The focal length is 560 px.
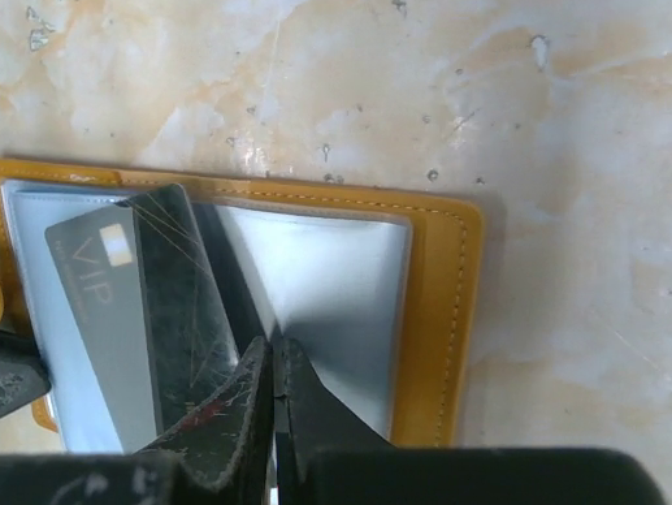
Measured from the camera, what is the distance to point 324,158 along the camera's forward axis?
13.6cm

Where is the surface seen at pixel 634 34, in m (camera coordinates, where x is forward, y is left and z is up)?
(0.107, -0.054, 0.039)

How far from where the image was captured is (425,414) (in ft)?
0.46

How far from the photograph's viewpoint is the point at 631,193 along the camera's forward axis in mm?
113

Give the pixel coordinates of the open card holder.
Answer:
(443, 306)

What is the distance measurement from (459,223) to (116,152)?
3.94 inches

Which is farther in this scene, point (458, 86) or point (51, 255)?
point (51, 255)

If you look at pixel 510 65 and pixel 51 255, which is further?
pixel 51 255

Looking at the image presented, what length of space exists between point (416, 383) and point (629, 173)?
0.215 feet

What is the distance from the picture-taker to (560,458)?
1.36 inches

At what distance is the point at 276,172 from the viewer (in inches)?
5.60

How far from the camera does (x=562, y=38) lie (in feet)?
0.36

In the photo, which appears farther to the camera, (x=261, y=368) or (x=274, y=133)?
(x=274, y=133)

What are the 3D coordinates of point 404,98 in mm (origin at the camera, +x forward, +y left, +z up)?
(125, -15, 34)

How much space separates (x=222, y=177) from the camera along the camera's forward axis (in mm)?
149

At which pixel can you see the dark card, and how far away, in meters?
(118, 306), 0.154 meters

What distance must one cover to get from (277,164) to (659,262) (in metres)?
0.09

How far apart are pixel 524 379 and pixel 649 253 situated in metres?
0.04

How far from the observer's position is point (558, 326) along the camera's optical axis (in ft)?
0.41
